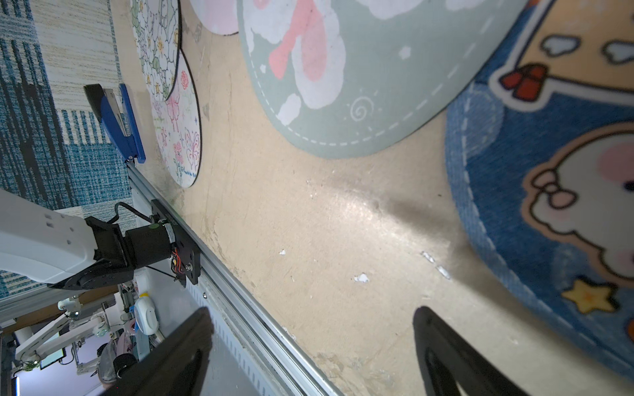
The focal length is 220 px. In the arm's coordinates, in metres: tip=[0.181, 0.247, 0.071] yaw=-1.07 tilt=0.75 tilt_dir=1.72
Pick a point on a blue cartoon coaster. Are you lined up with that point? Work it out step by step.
Blue cartoon coaster: pixel (540, 142)
Going straight down, the gripper lands at: (377, 266)
Offset right in the picture ≈ 0.060 m
Offset up in the picture ≈ 0.071 m
Picture right, in the arm's axes = (cos(yaw), sin(yaw)) = (cos(-1.07), sin(-1.07)) = (0.480, -0.877)
Picture up, in the arm's axes = (-sin(yaw), cos(yaw)) = (0.877, 0.480)
Move = offset right × picture right + offset up × picture up = 0.060 × (0.480, -0.877) + 0.071 × (0.877, 0.480) = (0.091, -0.019) m
Goal = tip + move = (0.181, 0.247) + (0.091, -0.019) = (0.272, 0.228) m
Distance to move = √(0.091² + (-0.019)²) = 0.093 m
Lined up (within 0.02 m)? 0.093 ≥ 0.02, so no
